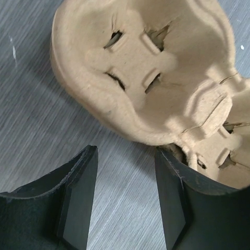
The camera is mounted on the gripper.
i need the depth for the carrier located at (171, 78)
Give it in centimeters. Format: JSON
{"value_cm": 15.6}
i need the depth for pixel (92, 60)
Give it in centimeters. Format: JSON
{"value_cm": 14.6}
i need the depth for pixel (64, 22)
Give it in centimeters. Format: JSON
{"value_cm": 10.0}
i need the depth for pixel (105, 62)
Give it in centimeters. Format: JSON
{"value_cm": 15.0}
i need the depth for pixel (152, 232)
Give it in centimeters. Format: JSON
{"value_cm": 23.4}
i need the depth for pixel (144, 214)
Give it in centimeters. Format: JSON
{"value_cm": 22.5}
